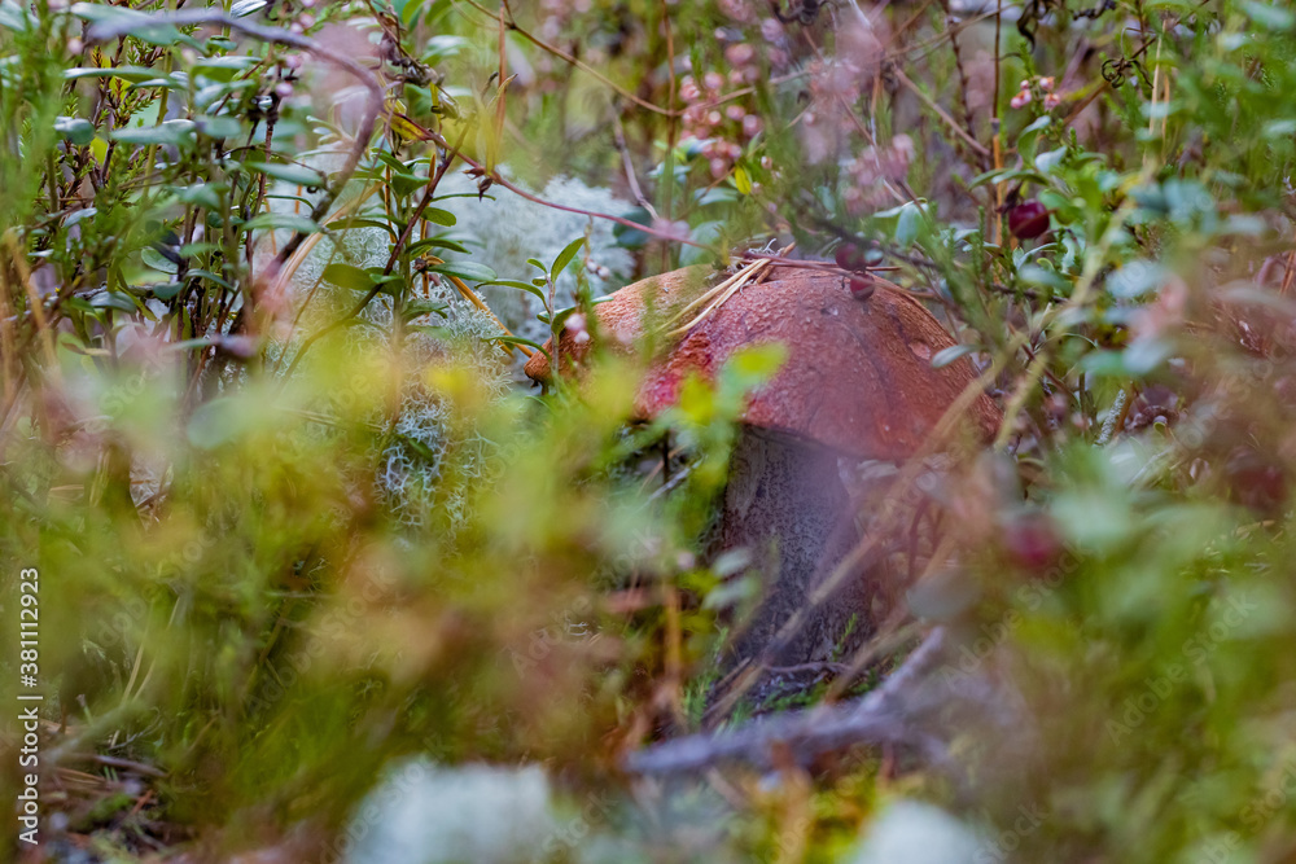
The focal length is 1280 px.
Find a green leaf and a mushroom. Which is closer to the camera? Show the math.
Green leaf: at (115, 73), depth ≈ 26.9 cm
Mushroom: at (801, 426), depth ≈ 29.8 cm
Depths: 26.9 < 29.8
Closer to the camera: green leaf
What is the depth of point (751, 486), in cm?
34.6
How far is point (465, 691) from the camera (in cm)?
23.8
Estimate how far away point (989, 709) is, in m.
0.22
